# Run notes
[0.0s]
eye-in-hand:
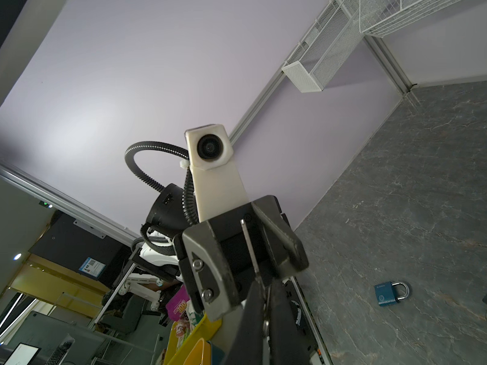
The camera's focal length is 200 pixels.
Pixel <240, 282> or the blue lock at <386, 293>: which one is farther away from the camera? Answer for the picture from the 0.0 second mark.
The blue lock at <386, 293>
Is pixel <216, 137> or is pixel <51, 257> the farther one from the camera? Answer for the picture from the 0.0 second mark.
Pixel <51, 257>
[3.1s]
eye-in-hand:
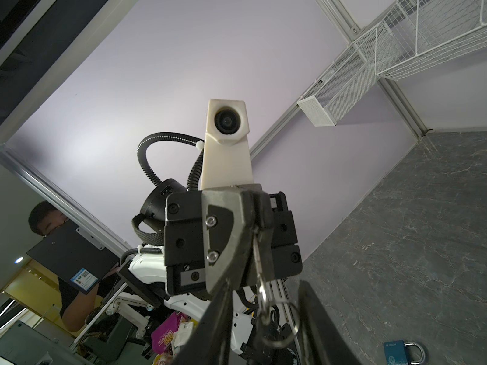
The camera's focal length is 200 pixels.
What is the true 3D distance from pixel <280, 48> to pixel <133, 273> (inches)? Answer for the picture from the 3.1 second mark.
27.4 inches
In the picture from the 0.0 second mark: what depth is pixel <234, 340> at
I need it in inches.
2.5 inches
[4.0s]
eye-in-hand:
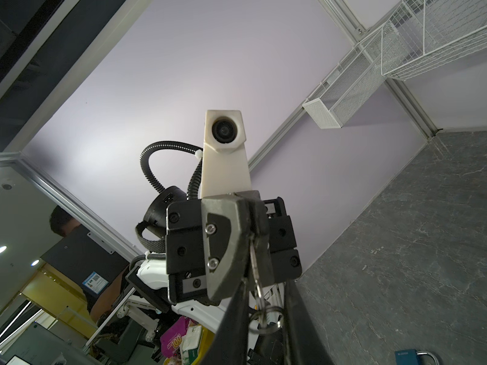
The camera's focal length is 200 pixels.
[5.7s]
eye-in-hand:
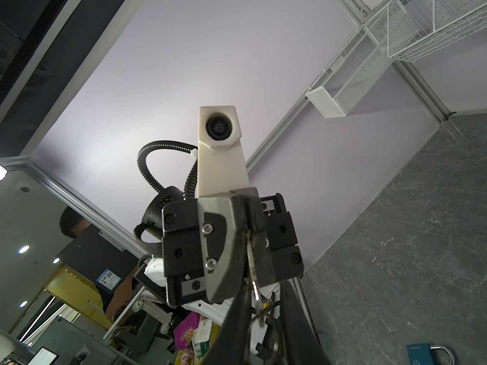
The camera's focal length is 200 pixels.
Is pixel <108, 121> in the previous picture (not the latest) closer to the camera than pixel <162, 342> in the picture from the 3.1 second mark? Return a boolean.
True
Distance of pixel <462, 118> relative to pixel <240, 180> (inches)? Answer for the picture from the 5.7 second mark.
30.1 inches
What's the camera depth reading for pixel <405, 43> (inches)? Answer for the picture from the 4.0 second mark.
19.7 inches
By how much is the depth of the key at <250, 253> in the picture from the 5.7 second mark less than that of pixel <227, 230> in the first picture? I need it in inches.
3.2 inches
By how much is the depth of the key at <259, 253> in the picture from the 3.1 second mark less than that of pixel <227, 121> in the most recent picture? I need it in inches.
3.1 inches
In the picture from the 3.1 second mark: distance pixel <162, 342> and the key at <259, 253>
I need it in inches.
37.8 inches
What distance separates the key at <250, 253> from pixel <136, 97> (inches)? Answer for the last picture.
29.1 inches
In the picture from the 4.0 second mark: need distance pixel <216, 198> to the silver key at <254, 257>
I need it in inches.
1.9 inches
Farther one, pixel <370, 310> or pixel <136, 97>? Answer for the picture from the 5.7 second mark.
Pixel <136, 97>
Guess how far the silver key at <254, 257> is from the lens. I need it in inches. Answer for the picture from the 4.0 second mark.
3.9 inches
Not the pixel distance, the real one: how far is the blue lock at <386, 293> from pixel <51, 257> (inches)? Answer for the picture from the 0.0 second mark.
40.7 inches
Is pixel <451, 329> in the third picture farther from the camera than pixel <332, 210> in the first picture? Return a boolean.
False
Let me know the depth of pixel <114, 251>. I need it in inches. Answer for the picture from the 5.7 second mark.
34.3 inches
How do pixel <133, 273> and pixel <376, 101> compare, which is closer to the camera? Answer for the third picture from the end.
Pixel <133, 273>
